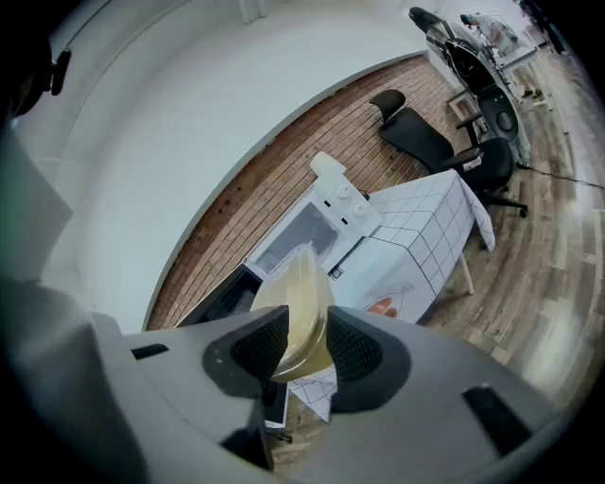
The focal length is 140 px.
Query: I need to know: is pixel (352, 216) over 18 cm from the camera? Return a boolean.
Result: true
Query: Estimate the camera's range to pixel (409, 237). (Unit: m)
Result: Maybe 0.290 m.
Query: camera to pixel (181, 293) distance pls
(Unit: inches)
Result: Estimated at 34.7 in.
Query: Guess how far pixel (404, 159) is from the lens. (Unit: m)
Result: It's about 0.858 m away.
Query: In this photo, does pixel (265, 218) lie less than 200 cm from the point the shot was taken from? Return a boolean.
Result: true
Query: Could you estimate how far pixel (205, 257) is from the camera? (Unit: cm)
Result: About 86.5 cm from the camera.
